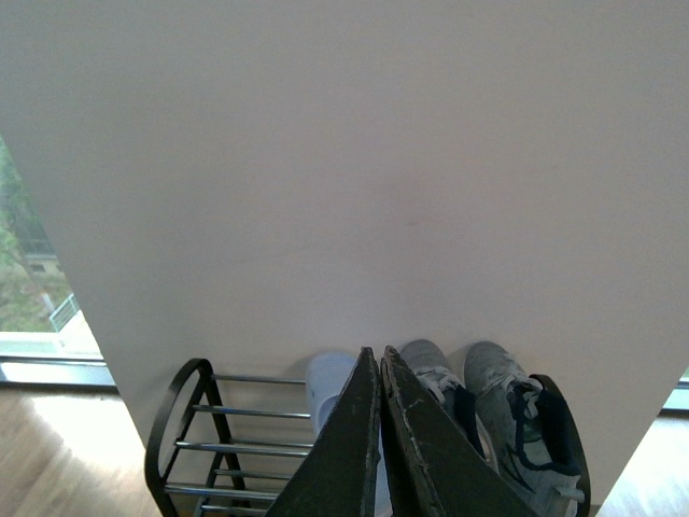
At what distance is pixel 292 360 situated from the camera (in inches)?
26.68

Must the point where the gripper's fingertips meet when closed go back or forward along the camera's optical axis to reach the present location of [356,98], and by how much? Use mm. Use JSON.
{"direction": "forward", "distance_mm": 354}

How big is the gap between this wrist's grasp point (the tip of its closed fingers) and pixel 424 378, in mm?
440

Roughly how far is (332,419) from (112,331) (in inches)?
27.77

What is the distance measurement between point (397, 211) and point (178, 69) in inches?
11.39

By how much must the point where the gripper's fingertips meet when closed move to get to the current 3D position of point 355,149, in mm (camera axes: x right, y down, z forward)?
(4, -152, 384)

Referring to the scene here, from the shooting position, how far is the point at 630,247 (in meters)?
0.54

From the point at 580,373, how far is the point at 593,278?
181 mm

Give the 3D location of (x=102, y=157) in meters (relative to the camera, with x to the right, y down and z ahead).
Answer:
(-0.290, -0.127, 0.510)

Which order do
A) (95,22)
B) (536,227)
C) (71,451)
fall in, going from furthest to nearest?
(71,451) → (536,227) → (95,22)

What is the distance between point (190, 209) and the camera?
21.27 inches

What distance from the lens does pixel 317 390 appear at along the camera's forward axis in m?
0.57

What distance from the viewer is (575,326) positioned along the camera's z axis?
61.3 centimetres

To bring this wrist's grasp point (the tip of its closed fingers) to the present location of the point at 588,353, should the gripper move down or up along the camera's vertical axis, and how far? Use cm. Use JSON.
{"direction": "down", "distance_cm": 11.3}

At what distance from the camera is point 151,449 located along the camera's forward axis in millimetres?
504

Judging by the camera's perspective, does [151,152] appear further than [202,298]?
No

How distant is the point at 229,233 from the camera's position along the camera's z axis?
0.56 meters

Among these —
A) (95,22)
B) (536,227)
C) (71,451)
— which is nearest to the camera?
(95,22)

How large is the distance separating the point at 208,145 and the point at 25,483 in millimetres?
1222

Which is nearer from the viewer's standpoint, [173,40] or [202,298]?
[173,40]

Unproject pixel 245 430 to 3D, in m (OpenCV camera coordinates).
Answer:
(-0.177, 0.298, 0.764)

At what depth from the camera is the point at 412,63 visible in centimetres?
43.3

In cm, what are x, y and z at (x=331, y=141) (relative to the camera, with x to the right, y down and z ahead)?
(-1.6, -13.7, 48.1)

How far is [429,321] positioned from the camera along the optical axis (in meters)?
0.62

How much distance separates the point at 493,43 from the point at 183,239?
1.412 ft

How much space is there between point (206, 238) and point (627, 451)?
810 mm

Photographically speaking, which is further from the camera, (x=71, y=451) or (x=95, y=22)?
(x=71, y=451)
